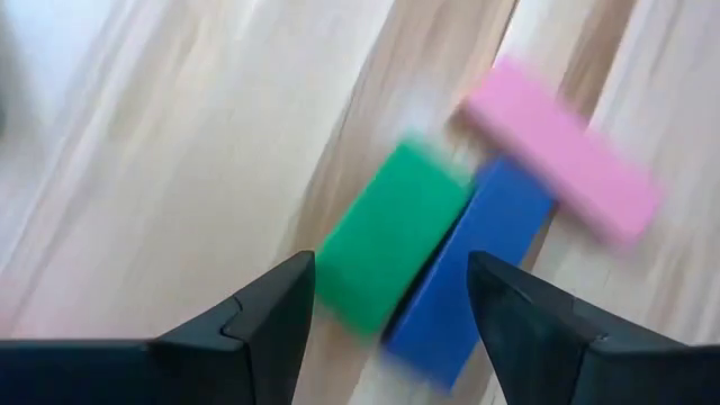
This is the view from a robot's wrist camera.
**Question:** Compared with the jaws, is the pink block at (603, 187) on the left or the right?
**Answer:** right

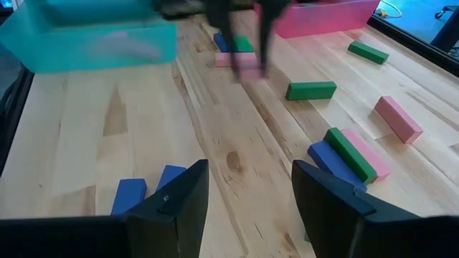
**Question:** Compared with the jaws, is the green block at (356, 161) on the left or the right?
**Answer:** right

